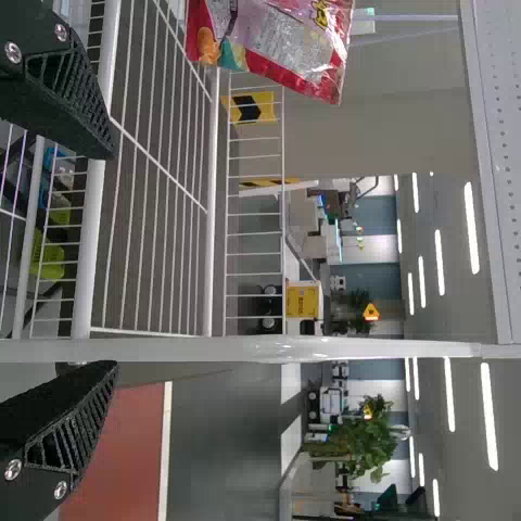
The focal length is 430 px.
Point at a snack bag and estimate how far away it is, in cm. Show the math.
Location: (291, 42)
Edges: (186, 41), (346, 52)
Apparent span = sqrt((346 - 186)^2 + (52 - 41)^2) = 160 px
Physical span: about 20.7 cm
Depth = focal length * physical span / apparent span = 430 * 20.7 / 160 = 55.6 cm
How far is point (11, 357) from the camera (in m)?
0.284
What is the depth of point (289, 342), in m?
0.267
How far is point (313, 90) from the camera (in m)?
0.558
